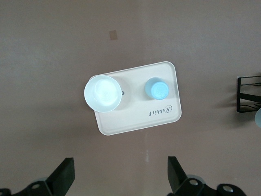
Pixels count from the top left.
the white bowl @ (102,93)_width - 12.0 centimeters
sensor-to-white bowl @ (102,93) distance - 54.1 centimeters
